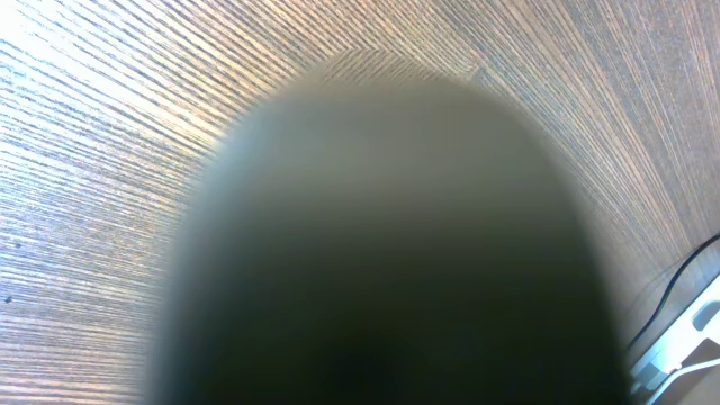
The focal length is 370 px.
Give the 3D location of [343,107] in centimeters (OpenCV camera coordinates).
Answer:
(-0.7, -4.0, 15.3)

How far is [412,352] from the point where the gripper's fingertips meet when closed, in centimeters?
18.6

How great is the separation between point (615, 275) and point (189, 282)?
371mm

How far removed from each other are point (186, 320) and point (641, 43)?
0.947 feet

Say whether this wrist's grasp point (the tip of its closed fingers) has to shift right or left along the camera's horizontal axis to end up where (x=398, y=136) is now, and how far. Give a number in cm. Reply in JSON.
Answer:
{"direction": "right", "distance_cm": 1.9}

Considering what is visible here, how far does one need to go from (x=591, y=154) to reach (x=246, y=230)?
221mm

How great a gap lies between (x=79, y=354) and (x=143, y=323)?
0.028m

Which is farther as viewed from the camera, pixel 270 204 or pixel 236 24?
pixel 270 204

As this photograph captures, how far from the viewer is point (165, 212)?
14.2 centimetres

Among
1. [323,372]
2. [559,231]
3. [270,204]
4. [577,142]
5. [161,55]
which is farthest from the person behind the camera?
[559,231]

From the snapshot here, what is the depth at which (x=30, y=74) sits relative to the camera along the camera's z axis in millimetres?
108

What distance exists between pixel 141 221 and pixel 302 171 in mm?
66

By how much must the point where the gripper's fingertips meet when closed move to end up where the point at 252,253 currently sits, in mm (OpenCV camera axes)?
(-49, -11, 72)

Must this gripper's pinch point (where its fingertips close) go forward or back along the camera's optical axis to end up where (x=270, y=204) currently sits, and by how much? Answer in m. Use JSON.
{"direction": "forward", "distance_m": 0.065}

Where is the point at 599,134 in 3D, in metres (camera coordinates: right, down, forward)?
(0.153, -0.044, 0.232)

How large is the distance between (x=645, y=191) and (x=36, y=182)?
37.6 centimetres

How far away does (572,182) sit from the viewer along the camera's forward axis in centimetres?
24.3

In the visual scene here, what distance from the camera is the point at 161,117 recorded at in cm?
12.7

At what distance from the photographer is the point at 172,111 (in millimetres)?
128

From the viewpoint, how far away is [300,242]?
17.5 centimetres

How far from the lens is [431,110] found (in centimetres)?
17.1

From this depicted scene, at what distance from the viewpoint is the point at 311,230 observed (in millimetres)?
174

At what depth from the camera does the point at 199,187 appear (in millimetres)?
144

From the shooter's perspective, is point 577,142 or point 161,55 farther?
point 577,142

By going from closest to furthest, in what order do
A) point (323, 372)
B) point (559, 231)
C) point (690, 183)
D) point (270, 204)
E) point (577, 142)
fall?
point (323, 372), point (270, 204), point (577, 142), point (559, 231), point (690, 183)

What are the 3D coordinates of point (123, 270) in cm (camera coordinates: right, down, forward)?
(-9.6, 2.7, 14.6)

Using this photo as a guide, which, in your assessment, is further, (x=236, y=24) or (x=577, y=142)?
(x=577, y=142)
